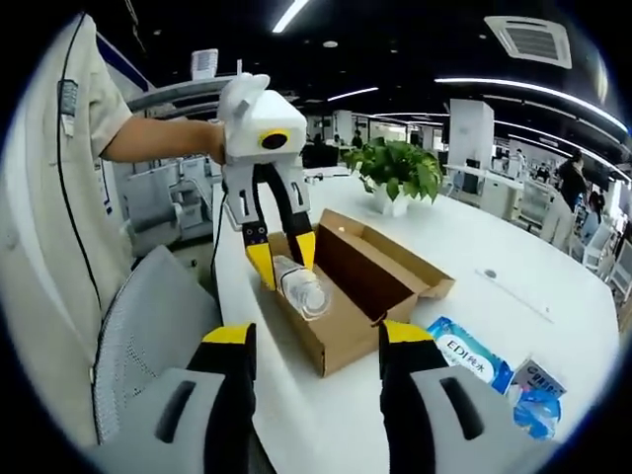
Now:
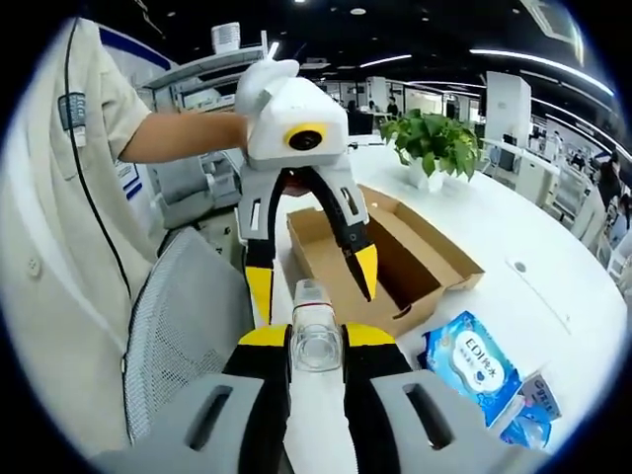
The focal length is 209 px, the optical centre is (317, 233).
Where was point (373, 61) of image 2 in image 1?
[340, 95]
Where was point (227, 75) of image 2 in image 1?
[199, 104]
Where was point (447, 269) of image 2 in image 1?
[417, 280]
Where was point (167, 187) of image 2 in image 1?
[136, 214]
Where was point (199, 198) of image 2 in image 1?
[167, 228]
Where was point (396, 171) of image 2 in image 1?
[361, 199]
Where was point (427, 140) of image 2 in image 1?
[390, 166]
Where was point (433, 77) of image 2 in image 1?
[397, 109]
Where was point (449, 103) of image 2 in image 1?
[413, 133]
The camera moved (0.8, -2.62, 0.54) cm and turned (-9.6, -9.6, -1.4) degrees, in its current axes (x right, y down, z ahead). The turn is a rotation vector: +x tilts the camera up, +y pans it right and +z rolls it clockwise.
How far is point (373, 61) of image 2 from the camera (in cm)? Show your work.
Same point in image 1: (340, 95)
Lens distortion: too large to triangulate
Depth by eye ~ 411.8 cm
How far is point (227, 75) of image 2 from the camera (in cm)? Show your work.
Same point in image 1: (199, 104)
Lens distortion: too large to triangulate
Depth by eye ~ 248.0 cm
